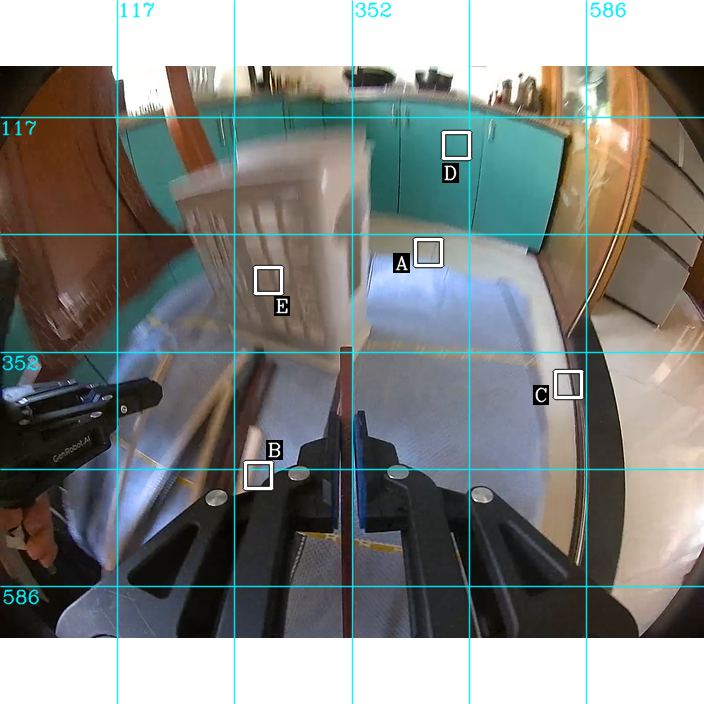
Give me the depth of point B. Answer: 0.173 m
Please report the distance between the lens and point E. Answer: 0.187 m
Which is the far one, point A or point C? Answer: point A
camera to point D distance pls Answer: 0.948 m
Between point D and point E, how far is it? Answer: 1.330 m
